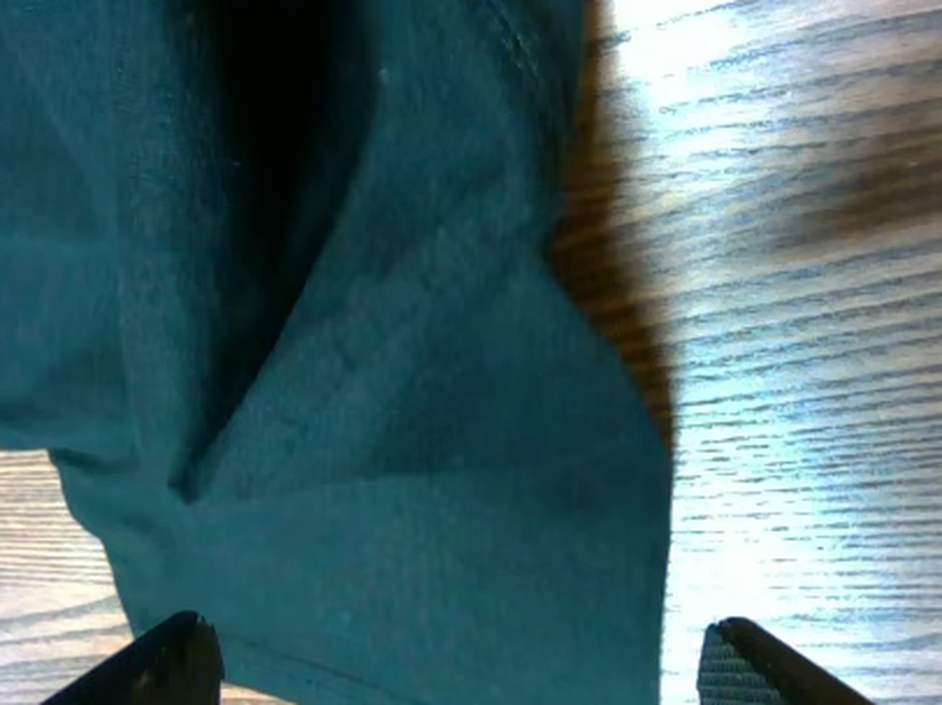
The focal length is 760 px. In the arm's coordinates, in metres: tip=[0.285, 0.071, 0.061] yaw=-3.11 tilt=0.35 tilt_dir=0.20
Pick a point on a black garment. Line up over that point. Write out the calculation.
Black garment: pixel (332, 488)
Going straight down, the gripper lands at: (571, 410)
Offset right in the image: about -0.054 m
Offset up in the image: about -0.030 m
Image right, in the arm's axes = (cos(yaw), sin(yaw)) = (cos(-3.11), sin(-3.11)) = (-1.000, -0.032)
Image up, in the arm's axes = (-sin(yaw), cos(yaw)) = (0.032, -1.000)
Move = offset right * image right + offset up * image up = -0.054 * (-1.000, -0.032) + (-0.030) * (0.032, -1.000) = (0.053, 0.032) m
New position = tip + move = (0.285, 0.071) + (0.053, 0.032) = (0.338, 0.103) m
Length of the move = sqrt(0.053^2 + 0.032^2) = 0.062 m
Lined up already (within 0.02 m)? 0.062 >= 0.02, so no
